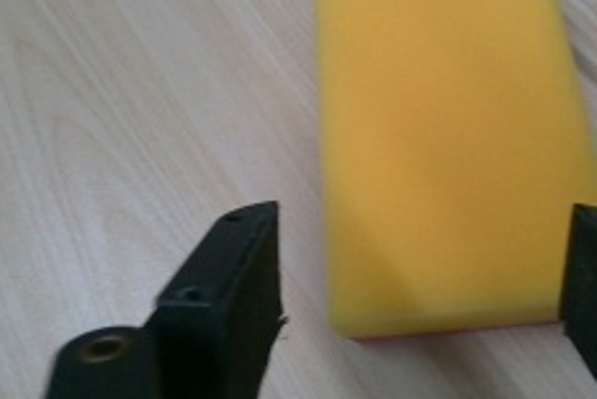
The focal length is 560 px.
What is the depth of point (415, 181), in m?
0.140
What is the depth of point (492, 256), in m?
0.133
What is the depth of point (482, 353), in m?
0.152
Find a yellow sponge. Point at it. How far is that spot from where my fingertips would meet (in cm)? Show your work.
Where the fingertips would meet: pixel (411, 233), depth ≈ 11.2 cm
Yellow sponge: pixel (461, 166), depth ≈ 14.0 cm
Ahead = object depth - fingertip depth = 14.0 - 11.2 = 2.8 cm
Right of the fingertips ≈ 1.5 cm
Down from the fingertips ≈ -1.5 cm
Total distance = √(ahead² + right² + down²) = √(2.8² + 1.5² + (-1.5)²) = 3.5 cm
